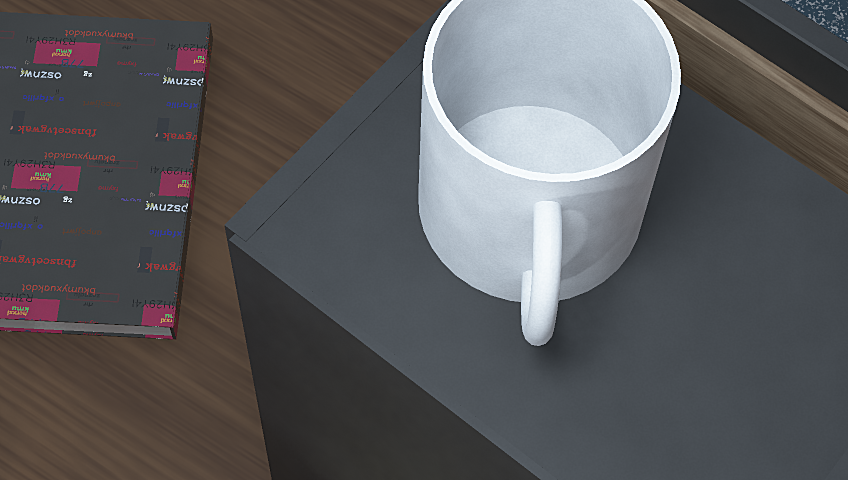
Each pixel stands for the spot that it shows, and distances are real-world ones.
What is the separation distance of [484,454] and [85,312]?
40.4cm

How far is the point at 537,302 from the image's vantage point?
0.573m

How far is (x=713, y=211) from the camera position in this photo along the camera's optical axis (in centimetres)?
67.0

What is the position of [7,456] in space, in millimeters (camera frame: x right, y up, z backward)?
(-236, -123, -956)

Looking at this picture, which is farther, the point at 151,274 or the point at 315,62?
the point at 315,62

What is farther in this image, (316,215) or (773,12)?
(773,12)

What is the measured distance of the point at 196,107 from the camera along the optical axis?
1.041 m

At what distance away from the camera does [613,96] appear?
654mm

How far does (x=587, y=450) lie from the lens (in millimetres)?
623

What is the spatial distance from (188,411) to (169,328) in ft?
0.164

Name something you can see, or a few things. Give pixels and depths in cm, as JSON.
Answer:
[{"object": "mug", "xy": [548, 120], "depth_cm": 68.2}]

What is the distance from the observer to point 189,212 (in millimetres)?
1018

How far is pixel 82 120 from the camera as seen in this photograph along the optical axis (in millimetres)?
1035

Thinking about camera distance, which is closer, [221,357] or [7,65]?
[221,357]

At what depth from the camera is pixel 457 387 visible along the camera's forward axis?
634mm

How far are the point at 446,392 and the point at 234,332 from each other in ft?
1.248

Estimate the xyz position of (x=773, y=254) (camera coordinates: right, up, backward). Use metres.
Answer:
(0.137, -0.006, -0.662)

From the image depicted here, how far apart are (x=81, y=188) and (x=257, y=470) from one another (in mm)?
205
